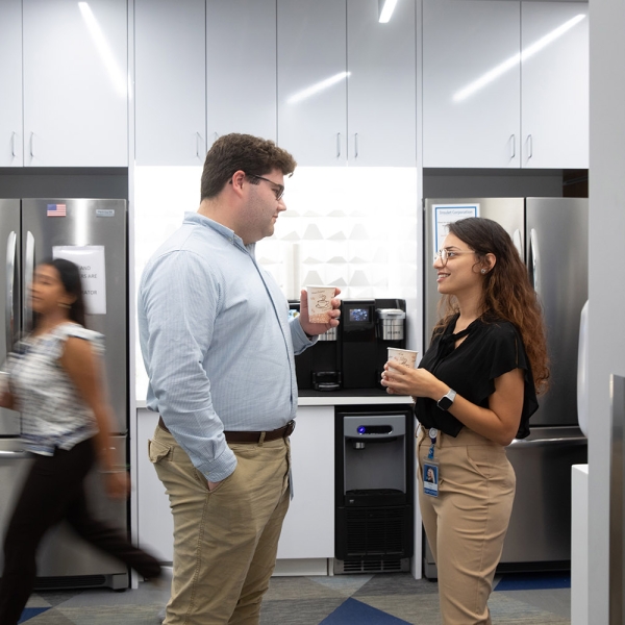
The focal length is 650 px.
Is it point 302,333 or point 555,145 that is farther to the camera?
point 555,145

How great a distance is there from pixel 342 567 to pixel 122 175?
238 cm

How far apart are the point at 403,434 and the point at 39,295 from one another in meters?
1.82

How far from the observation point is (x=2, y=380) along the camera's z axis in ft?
7.14

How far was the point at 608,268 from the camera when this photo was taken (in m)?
0.81

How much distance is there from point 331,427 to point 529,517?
3.43 ft

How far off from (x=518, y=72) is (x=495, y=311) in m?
2.13

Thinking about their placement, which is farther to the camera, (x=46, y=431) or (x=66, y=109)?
(x=66, y=109)

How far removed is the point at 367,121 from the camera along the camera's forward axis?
3.36m

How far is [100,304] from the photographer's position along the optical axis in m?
2.99

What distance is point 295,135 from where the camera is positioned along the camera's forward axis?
11.0 ft

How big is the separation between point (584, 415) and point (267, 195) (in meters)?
1.79

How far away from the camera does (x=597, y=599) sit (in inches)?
33.4

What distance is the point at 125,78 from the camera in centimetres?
324

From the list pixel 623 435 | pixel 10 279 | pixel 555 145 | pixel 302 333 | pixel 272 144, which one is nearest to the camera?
pixel 623 435

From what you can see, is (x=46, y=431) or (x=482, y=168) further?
(x=482, y=168)

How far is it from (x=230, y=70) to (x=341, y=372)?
65.0 inches

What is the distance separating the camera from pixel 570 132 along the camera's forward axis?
3420 mm

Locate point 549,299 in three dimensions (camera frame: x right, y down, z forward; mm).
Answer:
(1125, -62, 3078)

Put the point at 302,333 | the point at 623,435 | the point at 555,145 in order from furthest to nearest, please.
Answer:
the point at 555,145 > the point at 302,333 > the point at 623,435

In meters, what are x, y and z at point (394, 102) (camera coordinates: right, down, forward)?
(0.42, -1.09, 3.36)

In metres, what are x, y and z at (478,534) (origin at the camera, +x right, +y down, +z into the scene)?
(0.42, 0.57, 1.65)

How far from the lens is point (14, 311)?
9.59ft
